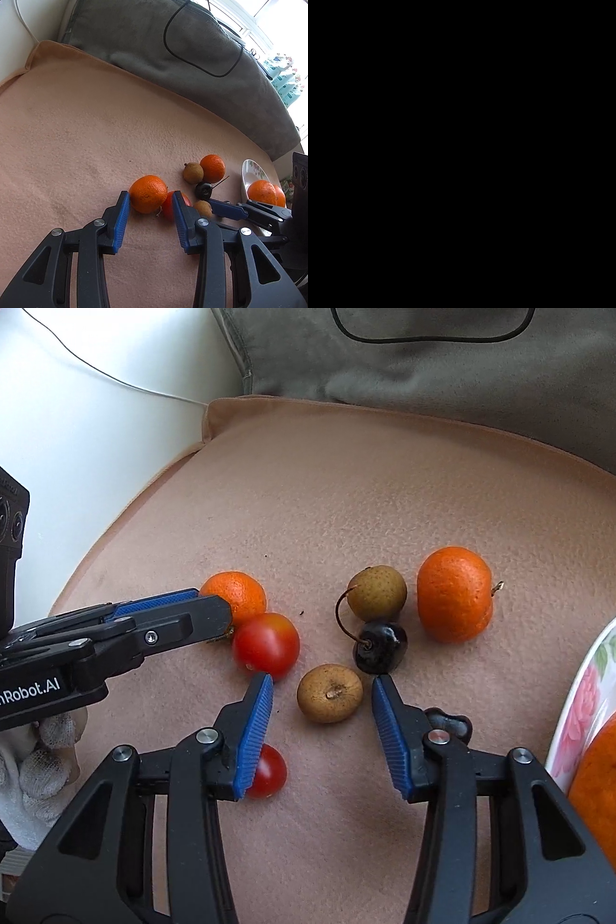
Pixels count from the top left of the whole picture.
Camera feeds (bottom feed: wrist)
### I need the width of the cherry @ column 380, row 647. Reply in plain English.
The real width of the cherry @ column 380, row 647 is roughly 2.0 centimetres.

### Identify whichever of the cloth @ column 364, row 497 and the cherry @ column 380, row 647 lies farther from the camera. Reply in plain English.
Of the cloth @ column 364, row 497 and the cherry @ column 380, row 647, the one with the larger depth is the cloth.

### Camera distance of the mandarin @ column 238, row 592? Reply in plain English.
The range from the camera to the mandarin @ column 238, row 592 is 14.0 centimetres.

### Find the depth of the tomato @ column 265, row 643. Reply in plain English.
Seen from the camera, the tomato @ column 265, row 643 lies at a depth of 12.6 centimetres.

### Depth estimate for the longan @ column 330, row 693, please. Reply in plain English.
The estimated depth of the longan @ column 330, row 693 from the camera is 10.9 centimetres.

